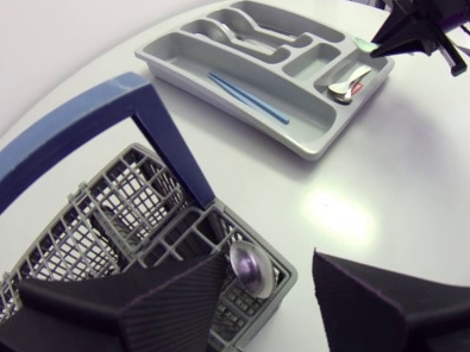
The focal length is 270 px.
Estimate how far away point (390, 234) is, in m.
0.269
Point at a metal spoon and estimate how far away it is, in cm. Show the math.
Position in the image: (250, 259)
Opposite edges: (239, 241), (267, 296)
Span in pixels = √((267 - 239)² + (296 - 241)²) = 62 px
Real span ≈ 2.5 cm
Depth = focal length · real span / span in pixels = 270 · 2.5 / 62 = 10.9 cm
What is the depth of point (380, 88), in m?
0.402
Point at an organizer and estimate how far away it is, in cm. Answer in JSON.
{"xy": [257, 42], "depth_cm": 46.4}
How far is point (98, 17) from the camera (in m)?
0.432
